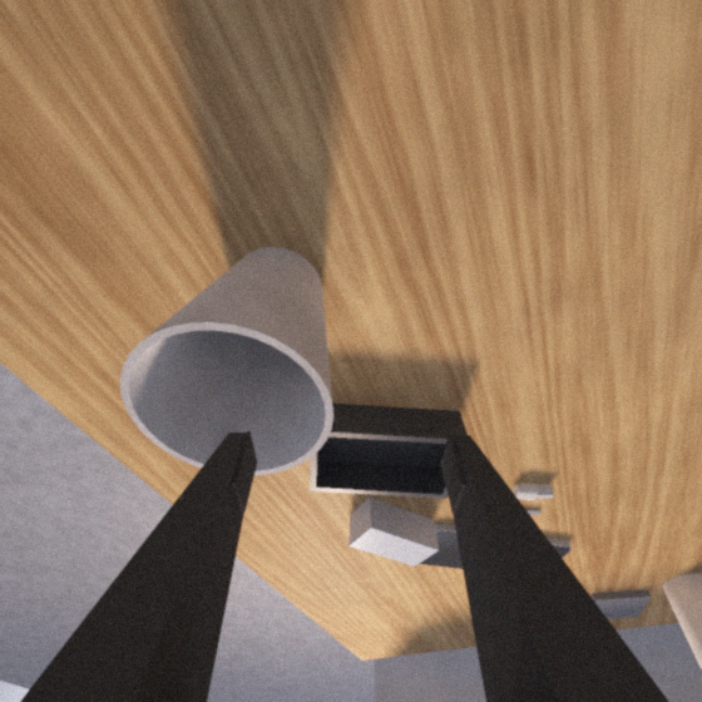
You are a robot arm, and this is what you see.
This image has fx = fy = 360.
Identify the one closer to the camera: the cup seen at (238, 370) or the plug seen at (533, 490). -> The cup sits closer.
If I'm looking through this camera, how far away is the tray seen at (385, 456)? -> Roughly 31.2 cm from the viewpoint.
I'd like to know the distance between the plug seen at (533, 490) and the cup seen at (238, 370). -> It comes to 28.3 cm.
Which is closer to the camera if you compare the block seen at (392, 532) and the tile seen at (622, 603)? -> The block, it seems.
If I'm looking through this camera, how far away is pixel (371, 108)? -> It's 17.1 cm away.
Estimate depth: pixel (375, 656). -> About 62.2 cm from the camera.
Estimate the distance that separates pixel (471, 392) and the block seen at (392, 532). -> Around 15.9 cm, point to point.
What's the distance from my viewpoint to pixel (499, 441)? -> Close to 30.4 cm.
